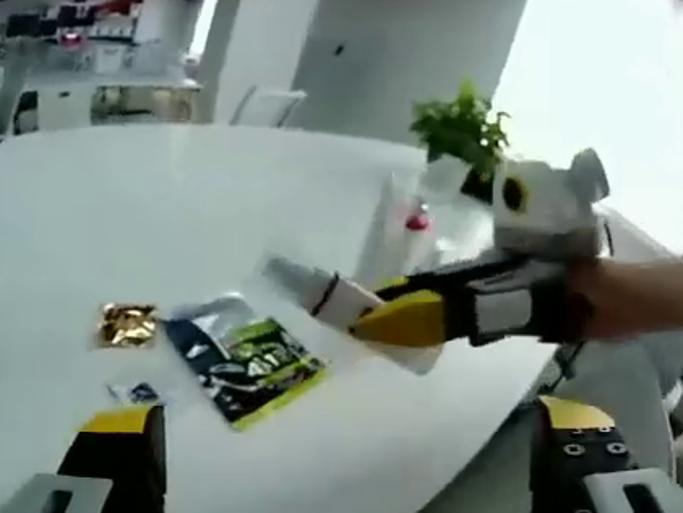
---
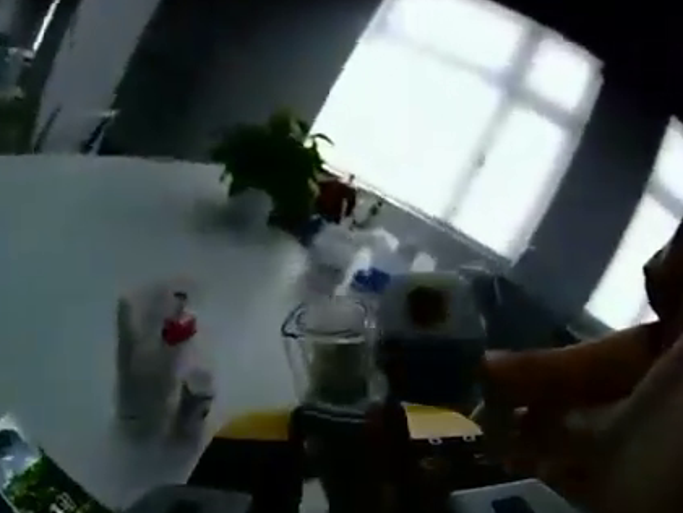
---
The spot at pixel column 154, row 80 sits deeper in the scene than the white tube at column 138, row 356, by 2301 millimeters.
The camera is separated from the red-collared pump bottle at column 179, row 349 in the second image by 304 millimeters.
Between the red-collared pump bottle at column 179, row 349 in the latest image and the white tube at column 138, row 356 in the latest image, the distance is 56 millimeters.
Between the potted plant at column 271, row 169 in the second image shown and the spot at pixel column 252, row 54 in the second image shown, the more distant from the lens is the spot at pixel column 252, row 54 in the second image shown.
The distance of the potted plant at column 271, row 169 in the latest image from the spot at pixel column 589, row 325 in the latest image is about 2458 millimeters.
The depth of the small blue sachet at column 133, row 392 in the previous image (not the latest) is 246 millimeters.
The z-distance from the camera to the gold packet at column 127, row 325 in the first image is 303 millimeters.
